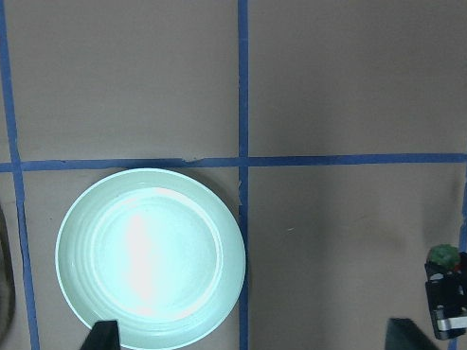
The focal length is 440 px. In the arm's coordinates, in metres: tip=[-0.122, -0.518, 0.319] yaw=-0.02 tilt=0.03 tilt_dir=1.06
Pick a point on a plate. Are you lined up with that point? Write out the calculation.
Plate: at (150, 257)
Where the gripper would land: (232, 208)
Gap right in the picture ~ -0.089 m
Gap up in the picture ~ -0.053 m
Picture right, in the arm's axes = (cos(yaw), sin(yaw)) = (cos(-0.02), sin(-0.02)) = (1.000, -0.020)
Picture up, in the arm's axes = (-sin(yaw), cos(yaw)) = (0.020, 1.000)
Move = gap right * picture right + gap up * picture up = -0.089 * (1.000, -0.020) + (-0.053) * (0.020, 1.000) = (-0.090, -0.051) m
New position = tip + move = (-0.122, -0.518) + (-0.090, -0.051) = (-0.212, -0.569) m
Length of the move = sqrt((-0.090)**2 + (-0.051)**2) = 0.103 m
Lined up (within 0.02 m)? 0.103 >= 0.02, so no
